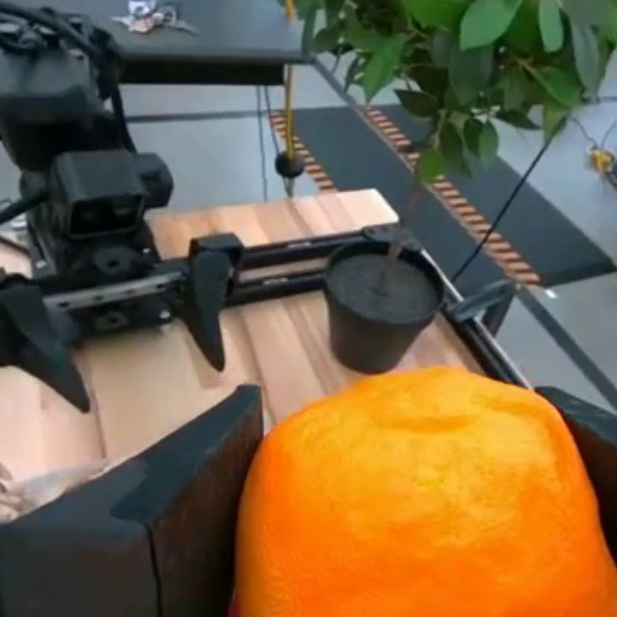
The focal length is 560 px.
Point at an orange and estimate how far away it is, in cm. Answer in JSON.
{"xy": [425, 496], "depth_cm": 7.3}
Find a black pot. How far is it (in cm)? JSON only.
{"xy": [383, 309], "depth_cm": 52.7}
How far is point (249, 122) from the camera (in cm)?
279.4
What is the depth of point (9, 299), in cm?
30.5
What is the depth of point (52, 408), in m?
0.493
